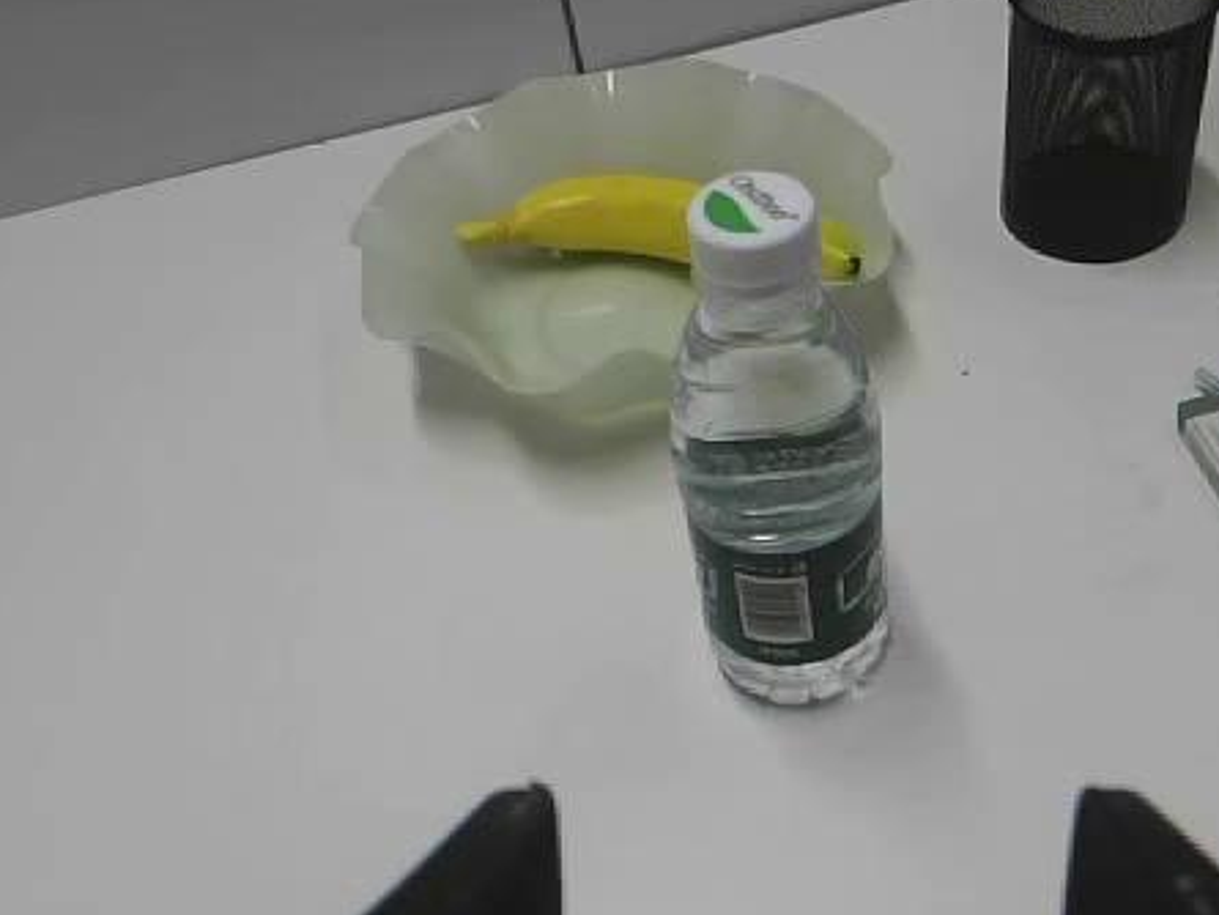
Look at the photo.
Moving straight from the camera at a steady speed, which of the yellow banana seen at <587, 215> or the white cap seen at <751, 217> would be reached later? The yellow banana.
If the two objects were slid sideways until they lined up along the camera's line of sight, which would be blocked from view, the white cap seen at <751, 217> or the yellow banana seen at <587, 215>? The yellow banana.
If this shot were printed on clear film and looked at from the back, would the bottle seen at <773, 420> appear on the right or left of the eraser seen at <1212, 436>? Right.
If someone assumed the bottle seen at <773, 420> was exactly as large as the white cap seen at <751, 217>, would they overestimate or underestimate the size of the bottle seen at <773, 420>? Underestimate.
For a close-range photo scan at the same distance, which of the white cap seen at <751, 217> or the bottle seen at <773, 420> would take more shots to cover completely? The bottle.
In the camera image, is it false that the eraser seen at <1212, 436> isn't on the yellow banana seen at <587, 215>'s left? No.
